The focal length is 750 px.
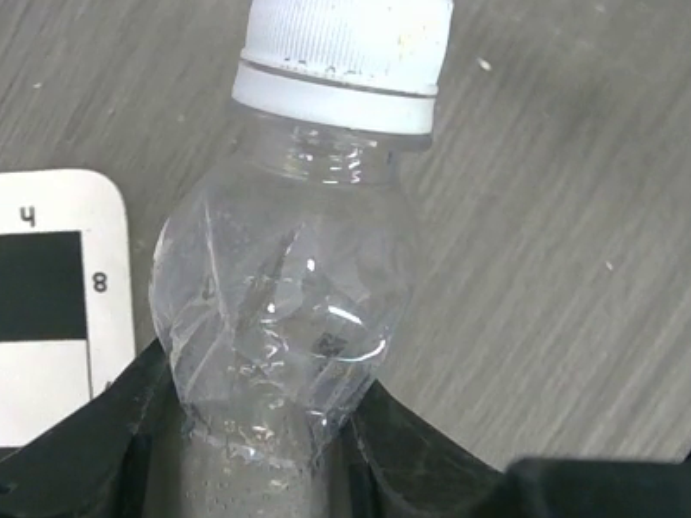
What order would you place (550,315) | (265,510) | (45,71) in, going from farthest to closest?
(550,315), (45,71), (265,510)

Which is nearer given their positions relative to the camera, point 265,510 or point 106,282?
point 265,510

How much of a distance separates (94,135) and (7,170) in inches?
1.25

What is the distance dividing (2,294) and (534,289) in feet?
0.585

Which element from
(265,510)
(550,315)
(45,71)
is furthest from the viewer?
(550,315)

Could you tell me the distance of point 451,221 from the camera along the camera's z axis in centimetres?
25.1

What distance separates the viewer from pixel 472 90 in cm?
24.7

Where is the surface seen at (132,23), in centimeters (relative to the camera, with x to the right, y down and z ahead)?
(-7.0, -7.7, 23.7)

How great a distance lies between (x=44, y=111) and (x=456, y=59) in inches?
5.36

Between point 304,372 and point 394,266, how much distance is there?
0.066ft

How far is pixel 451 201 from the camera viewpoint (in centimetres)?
25.0

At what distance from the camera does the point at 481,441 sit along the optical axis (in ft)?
0.850

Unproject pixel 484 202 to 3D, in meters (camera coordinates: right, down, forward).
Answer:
(0.045, -0.018, 0.251)

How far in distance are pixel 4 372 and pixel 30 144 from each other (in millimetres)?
78

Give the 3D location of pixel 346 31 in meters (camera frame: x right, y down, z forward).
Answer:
(0.000, -0.030, 0.100)

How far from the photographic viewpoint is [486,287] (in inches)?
10.00

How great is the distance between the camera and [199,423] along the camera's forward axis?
0.103 metres

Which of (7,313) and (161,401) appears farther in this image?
(7,313)

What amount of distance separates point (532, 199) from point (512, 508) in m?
0.220

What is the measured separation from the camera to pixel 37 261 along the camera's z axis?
24.1cm

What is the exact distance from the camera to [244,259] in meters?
0.105

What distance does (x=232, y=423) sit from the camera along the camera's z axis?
0.101m
